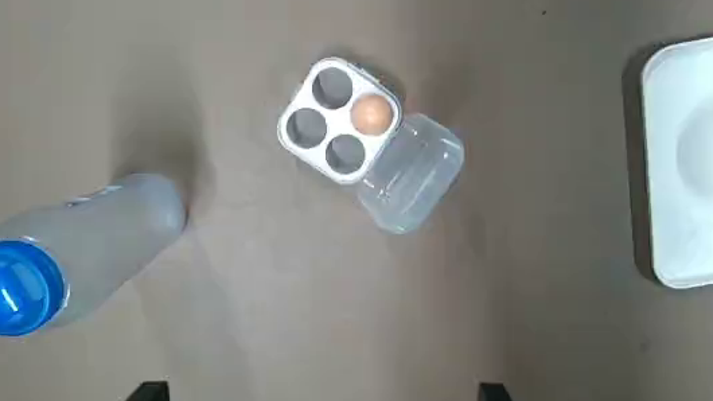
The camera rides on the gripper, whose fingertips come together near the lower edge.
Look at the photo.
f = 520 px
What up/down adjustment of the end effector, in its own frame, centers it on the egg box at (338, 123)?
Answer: 10.1 centimeters up
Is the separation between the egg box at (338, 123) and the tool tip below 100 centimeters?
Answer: yes
